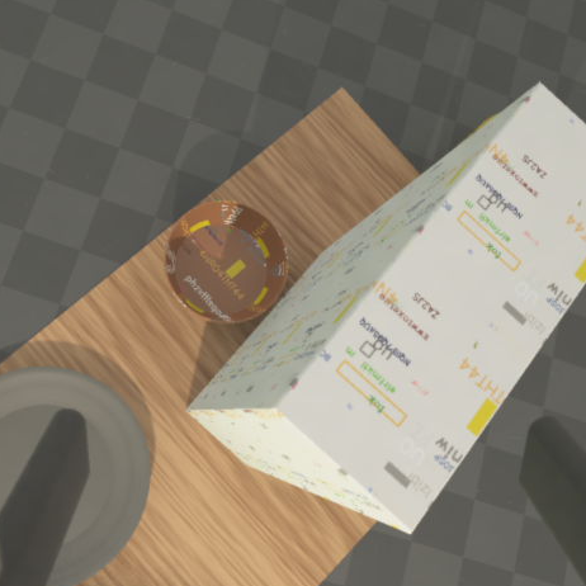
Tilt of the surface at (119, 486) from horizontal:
18 deg
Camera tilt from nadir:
19 deg
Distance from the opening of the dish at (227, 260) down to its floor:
2.5 cm
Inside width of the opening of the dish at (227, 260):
8.4 cm
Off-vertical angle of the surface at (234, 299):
90 deg
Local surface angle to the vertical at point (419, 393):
90 deg
